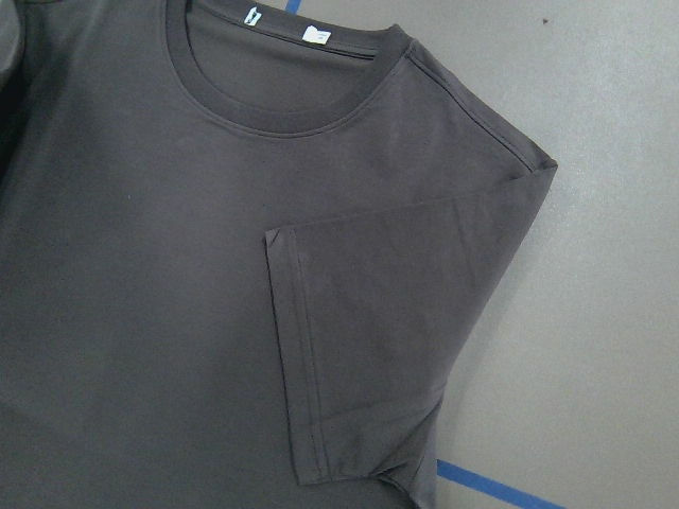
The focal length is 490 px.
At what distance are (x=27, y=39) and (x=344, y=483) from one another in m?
0.428

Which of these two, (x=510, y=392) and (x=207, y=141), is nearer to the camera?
(x=510, y=392)

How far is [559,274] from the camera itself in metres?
0.331

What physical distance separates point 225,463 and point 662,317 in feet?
1.005

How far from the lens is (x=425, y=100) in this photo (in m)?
0.359

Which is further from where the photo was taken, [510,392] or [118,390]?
[118,390]

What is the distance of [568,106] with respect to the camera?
34.9cm

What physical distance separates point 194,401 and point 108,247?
13.2cm

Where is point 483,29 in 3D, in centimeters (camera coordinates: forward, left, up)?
(36.4, -10.6, 16.6)

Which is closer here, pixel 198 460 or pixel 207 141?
pixel 198 460

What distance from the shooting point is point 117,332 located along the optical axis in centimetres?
35.6

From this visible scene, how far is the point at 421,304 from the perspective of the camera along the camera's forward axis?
1.102 feet

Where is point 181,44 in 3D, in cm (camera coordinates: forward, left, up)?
(38.8, 12.6, 16.5)

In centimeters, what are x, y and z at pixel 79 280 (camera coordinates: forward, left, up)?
(36.6, 19.5, -2.1)

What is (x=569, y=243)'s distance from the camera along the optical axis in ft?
1.095

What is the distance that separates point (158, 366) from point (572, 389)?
28.2 centimetres

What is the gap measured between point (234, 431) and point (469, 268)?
19.5 centimetres

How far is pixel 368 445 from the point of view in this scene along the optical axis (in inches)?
12.69

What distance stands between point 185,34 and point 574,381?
383 mm

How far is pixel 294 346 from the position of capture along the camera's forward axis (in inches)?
13.37

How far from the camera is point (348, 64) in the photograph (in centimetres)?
37.0
